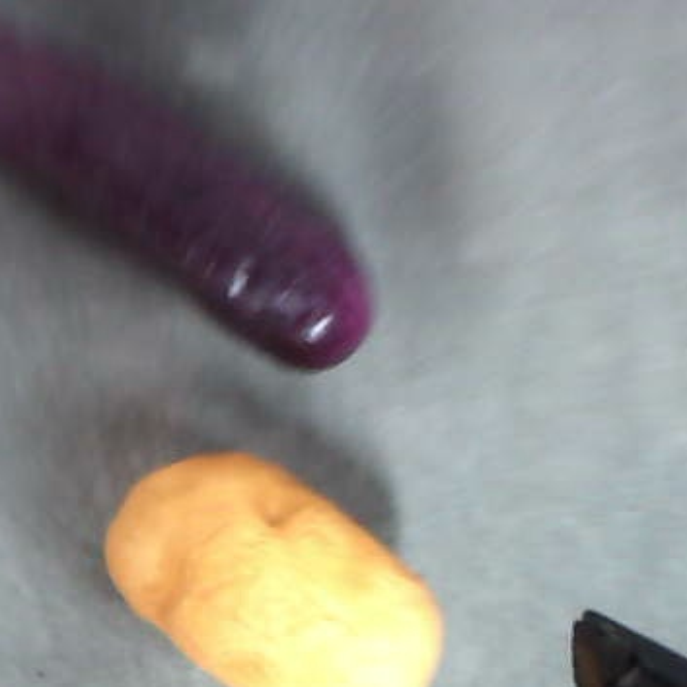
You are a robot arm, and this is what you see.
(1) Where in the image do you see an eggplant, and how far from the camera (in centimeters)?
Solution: 131,172, 22.5 cm
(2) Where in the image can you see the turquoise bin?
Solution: I can't answer that: there isn't a turquoise bin in the photo.
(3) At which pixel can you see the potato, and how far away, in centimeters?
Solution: 277,588, 21.4 cm
